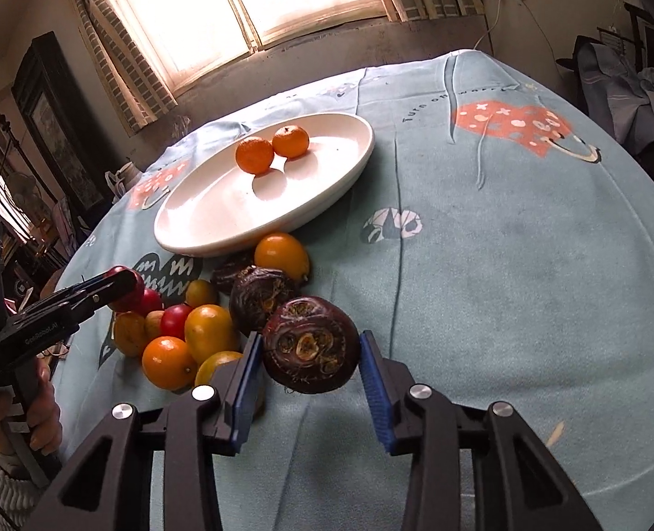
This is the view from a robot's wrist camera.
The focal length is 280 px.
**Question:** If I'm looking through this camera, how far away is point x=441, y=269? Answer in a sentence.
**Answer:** I'd say 15.5 centimetres.

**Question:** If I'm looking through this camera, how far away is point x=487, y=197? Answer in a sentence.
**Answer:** I'd say 17.3 centimetres.

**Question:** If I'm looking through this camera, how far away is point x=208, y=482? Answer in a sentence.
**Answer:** I'd say 4.3 centimetres.

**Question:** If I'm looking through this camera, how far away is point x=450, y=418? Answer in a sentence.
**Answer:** I'd say 6.3 centimetres.

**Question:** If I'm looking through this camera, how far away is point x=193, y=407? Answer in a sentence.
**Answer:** I'd say 6.4 centimetres.

